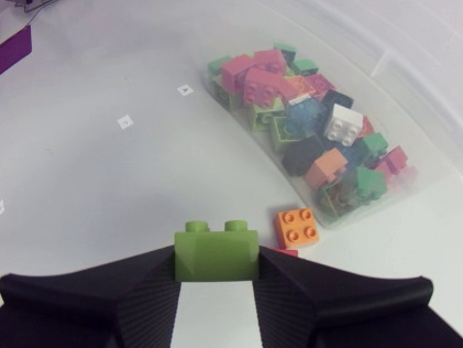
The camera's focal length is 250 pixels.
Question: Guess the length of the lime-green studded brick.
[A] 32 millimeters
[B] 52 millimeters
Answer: A

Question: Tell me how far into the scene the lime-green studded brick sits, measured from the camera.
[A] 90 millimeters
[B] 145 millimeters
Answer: A

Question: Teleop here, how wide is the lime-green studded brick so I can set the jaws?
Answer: 19 millimeters

